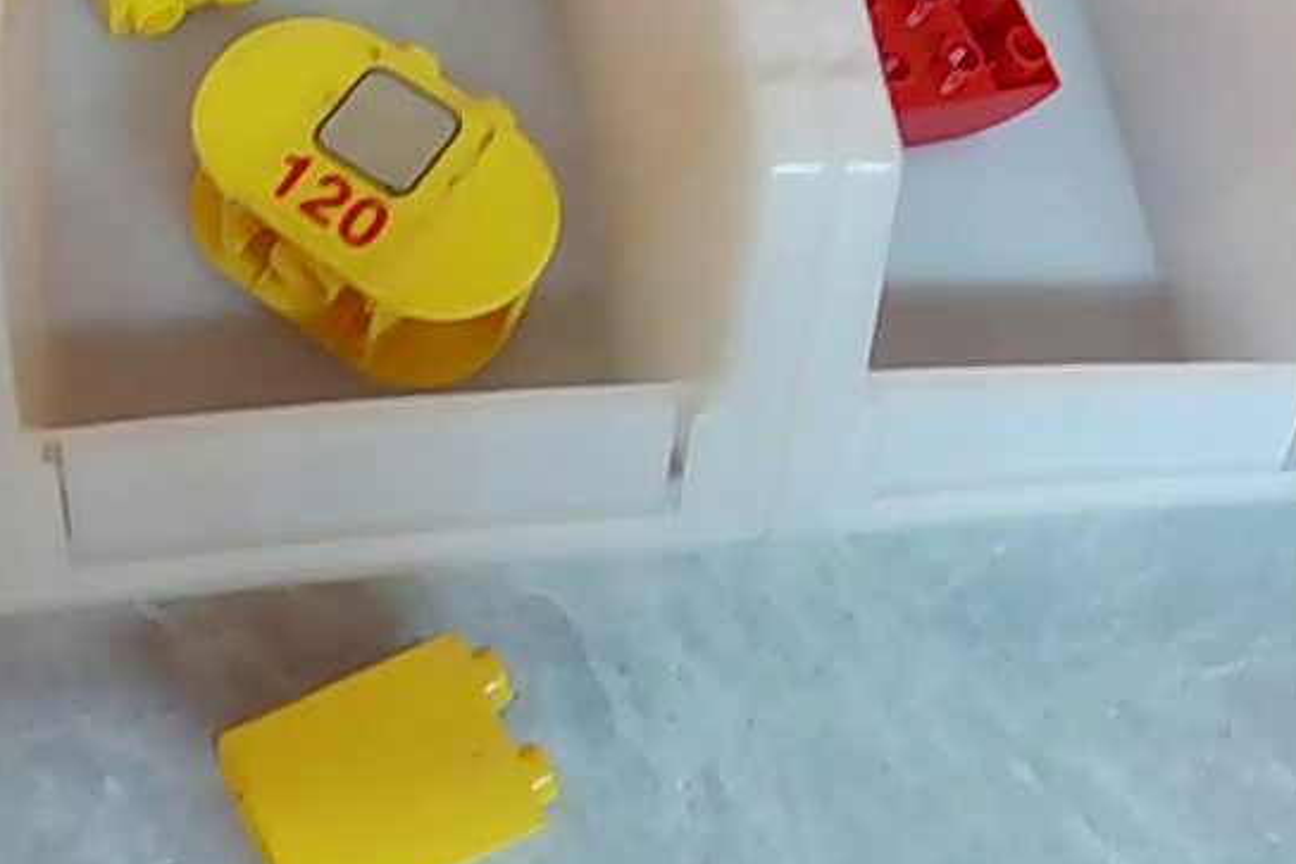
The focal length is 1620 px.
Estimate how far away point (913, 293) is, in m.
0.296
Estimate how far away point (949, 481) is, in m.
0.251
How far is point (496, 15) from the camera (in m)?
0.290
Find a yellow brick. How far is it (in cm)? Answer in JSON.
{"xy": [389, 784], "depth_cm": 22.8}
